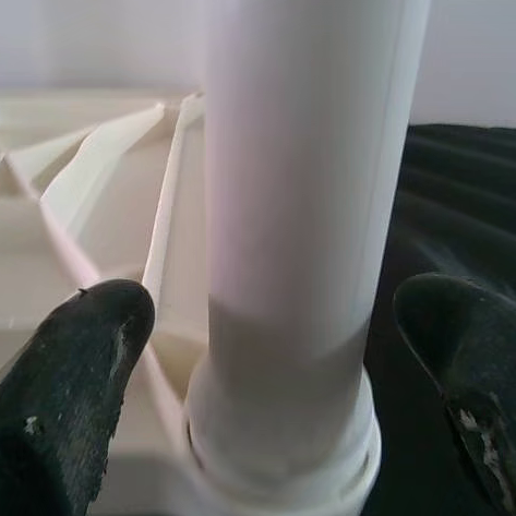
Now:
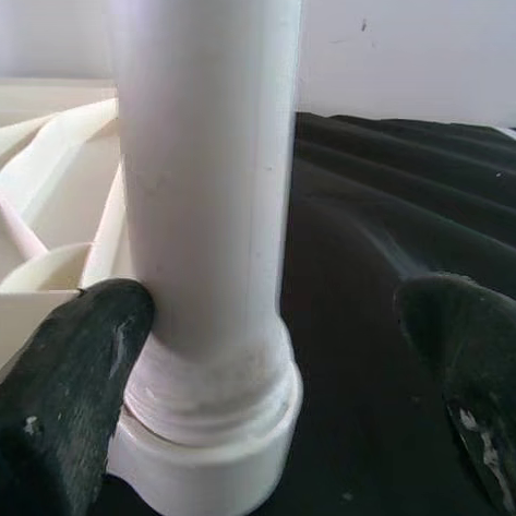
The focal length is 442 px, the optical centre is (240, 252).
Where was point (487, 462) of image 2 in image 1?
on the gripper
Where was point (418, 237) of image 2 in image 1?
[478, 254]
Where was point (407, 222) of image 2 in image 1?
[464, 237]
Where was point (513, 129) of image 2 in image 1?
out of view
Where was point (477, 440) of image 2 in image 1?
on the gripper
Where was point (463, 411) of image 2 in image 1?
on the gripper
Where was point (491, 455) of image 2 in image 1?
on the gripper
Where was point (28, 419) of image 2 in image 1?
on the gripper
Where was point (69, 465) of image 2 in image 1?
on the gripper
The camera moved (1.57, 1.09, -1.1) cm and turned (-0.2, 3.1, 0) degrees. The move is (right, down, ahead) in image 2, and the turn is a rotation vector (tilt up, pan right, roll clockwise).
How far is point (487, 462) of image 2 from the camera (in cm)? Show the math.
In image 1: it moves with the camera, so can't triangulate
Depth: about 7.0 cm
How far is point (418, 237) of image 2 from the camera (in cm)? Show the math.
In image 1: (478, 254)
Lens distortion: small
Corrected for the turn = (478, 254) rotated by (0.2, -3.1, 0) degrees = (448, 252)
Shift in x = 448 - 418 = 30 px
Pixels from centre = 448 - 240 = 208 px
Depth = (focal length * move right - pixels from centre * move ahead) / shift = (442 * 1.57 - 208 * (-1.1)) / 30 = (693.94 - (-228.8)) / 30 = 922.74 / 30 = 30.8 cm
